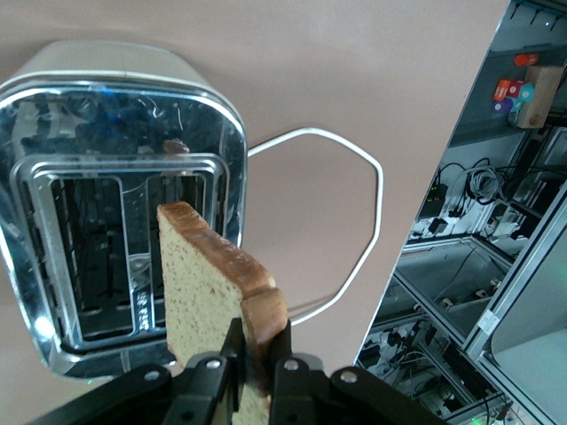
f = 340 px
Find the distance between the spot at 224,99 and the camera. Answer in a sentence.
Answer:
The spot at 224,99 is at a depth of 21.9 centimetres.
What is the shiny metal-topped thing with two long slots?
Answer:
A toaster.
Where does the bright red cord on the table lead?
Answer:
The cord is white, not red; it leads to the toaster.
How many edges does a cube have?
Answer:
Twelve.
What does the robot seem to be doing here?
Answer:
Putting bread into a toaster.
